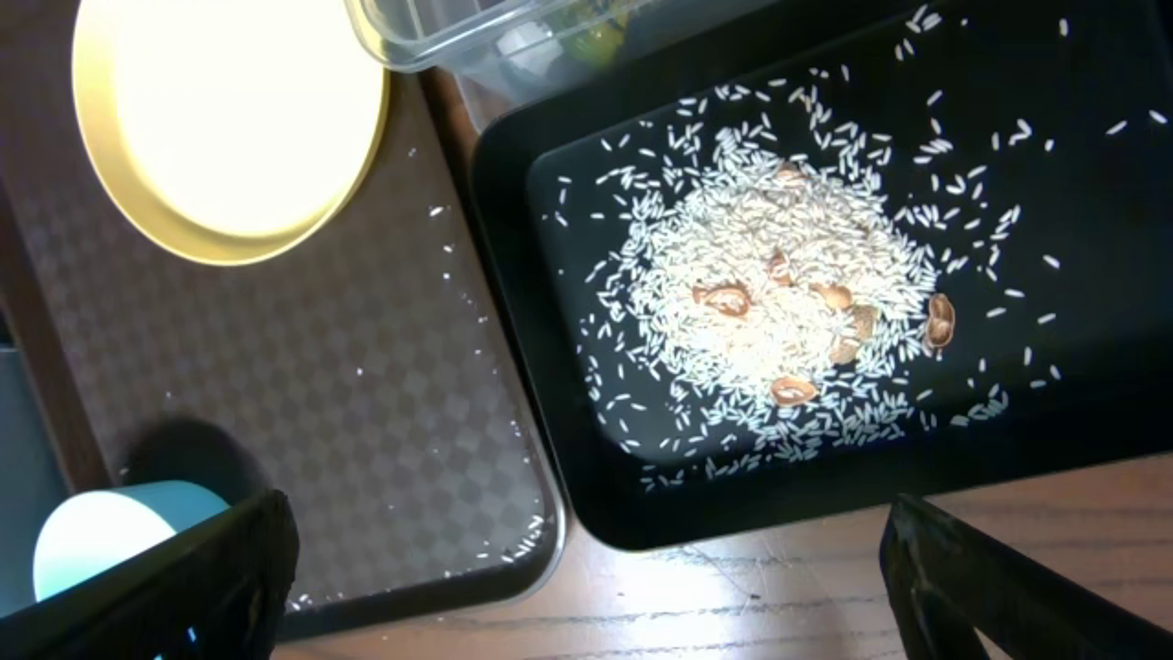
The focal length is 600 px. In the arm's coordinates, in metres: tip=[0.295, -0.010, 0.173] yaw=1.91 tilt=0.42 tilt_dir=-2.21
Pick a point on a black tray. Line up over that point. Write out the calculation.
Black tray: at (1085, 81)
Spot straight below the gripper: (678, 372)
Offset right in the image ≈ 0.148 m
Offset up in the image ≈ 0.115 m
Image right, in the arm's axes = (cos(yaw), sin(yaw)) = (cos(1.91), sin(1.91)) = (-0.333, 0.943)
Image up, in the arm's axes = (-sin(yaw), cos(yaw)) = (-0.943, -0.333)
Move = offset right × image right + offset up × image up = 0.148 × (-0.333, 0.943) + 0.115 × (-0.943, -0.333) = (-0.158, 0.101) m
Goal = tip + move = (0.295, -0.010) + (-0.158, 0.101) = (0.137, 0.091) m
Length of the move = √((-0.158)² + 0.101²) = 0.188 m
Lined up already (within 0.02 m)? 0.188 ≥ 0.02, so no
